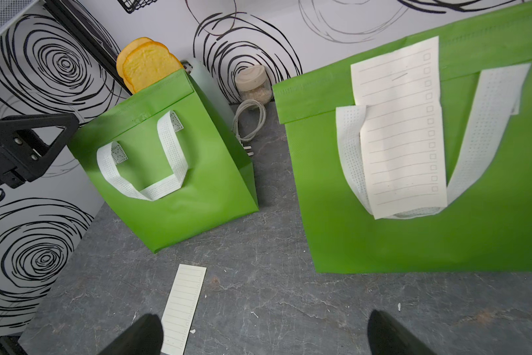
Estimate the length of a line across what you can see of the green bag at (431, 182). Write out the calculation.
Physical span ≈ 22.3 cm
Opposite edges: (430, 30), (433, 270)
Span in the image = √((433 - 430)² + (270 - 30)²) = 240 px
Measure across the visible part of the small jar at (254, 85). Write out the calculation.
Physical span ≈ 8.0 cm
Opposite edges: (239, 91), (269, 81)
Span in the image = √((269 - 239)² + (91 - 81)²) = 32 px
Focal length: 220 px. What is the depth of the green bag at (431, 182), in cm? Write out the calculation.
Depth = focal length · physical span / span in the image = 220 · 22.3 / 240 = 20.4 cm
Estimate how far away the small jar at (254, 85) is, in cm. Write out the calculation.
Depth = focal length · physical span / span in the image = 220 · 8.0 / 32 = 55.0 cm
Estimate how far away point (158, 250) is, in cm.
44.5
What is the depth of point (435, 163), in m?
0.203
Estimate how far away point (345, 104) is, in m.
0.202
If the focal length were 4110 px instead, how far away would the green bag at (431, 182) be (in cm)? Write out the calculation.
Depth = focal length · physical span / span in the image = 4110 · 22.3 / 240 = 381.9 cm
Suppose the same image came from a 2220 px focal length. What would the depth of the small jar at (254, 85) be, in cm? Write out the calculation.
Depth = focal length · physical span / span in the image = 2220 · 8.0 / 32 = 555.0 cm
